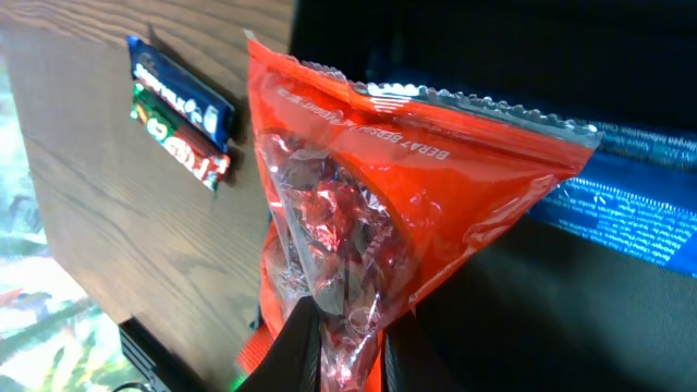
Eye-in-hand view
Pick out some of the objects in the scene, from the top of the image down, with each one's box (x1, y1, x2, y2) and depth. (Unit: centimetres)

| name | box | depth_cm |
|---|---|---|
| blue plastic packet | [126, 35, 234, 152] | 26.0 |
| red green candy wrapper | [131, 83, 231, 192] | 28.9 |

